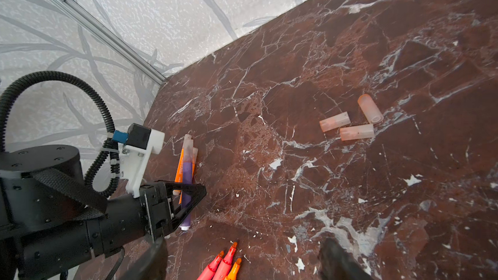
> Which way — right or left — should the gripper move to line up with the pale pinkish pen cap at 368,106? Format: JSON
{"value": "right"}
> After the gripper moves 40 centimeters in its pointing direction, are the fingertips beyond the point level with the pale pinkish pen cap at 368,106? Format: JSON
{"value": true}
